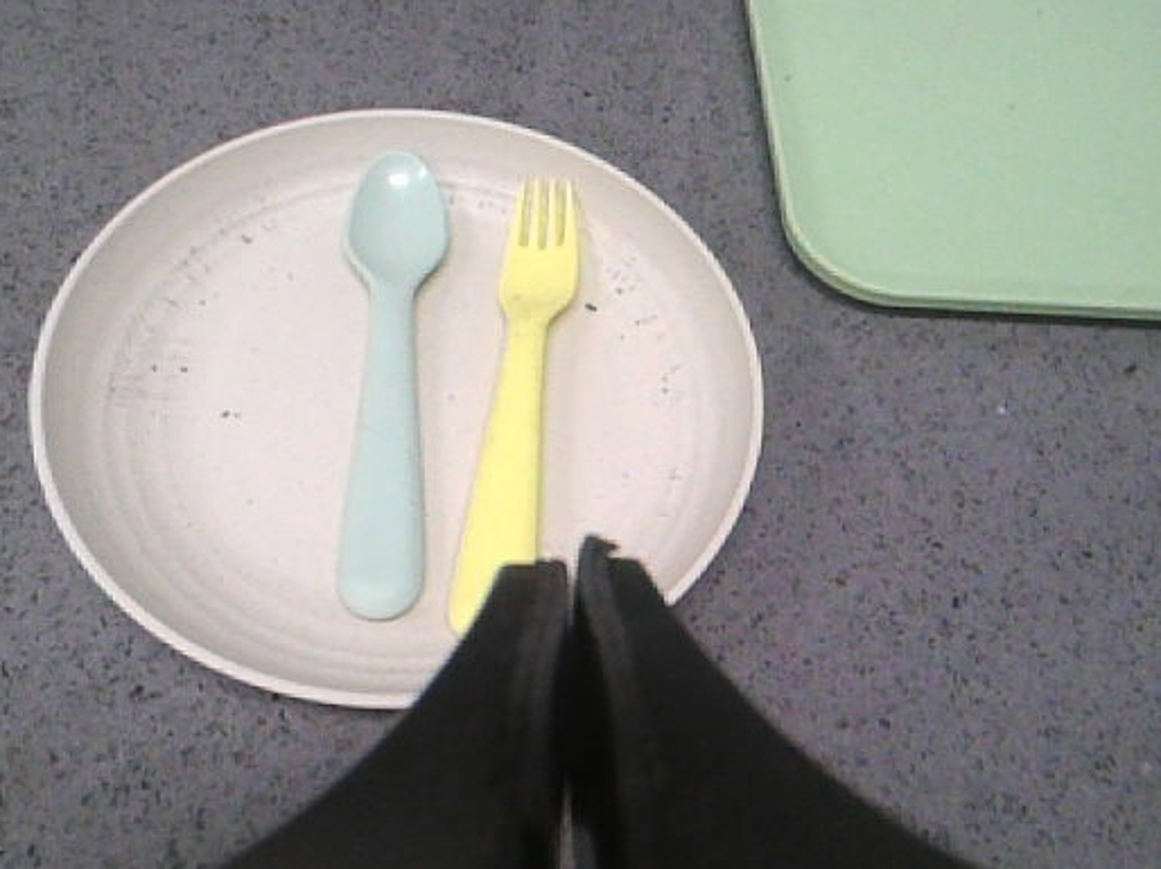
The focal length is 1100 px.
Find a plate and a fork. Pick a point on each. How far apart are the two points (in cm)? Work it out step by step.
Plate: at (202, 337), depth ~ 33.6 cm
Fork: at (538, 267), depth ~ 36.0 cm
Difference in the image plane ~ 10.4 cm
Depth difference = 36.0 - 33.6 = 2.4 cm
Distance = sqrt(difference in the image plane**2 + depth difference**2) = sqrt(10.4**2 + 2.4**2) = 10.7 cm
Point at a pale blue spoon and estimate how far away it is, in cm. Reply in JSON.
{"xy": [398, 233], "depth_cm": 35.6}
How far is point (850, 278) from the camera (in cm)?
36.5
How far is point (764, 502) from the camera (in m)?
0.331
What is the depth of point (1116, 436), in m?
0.357
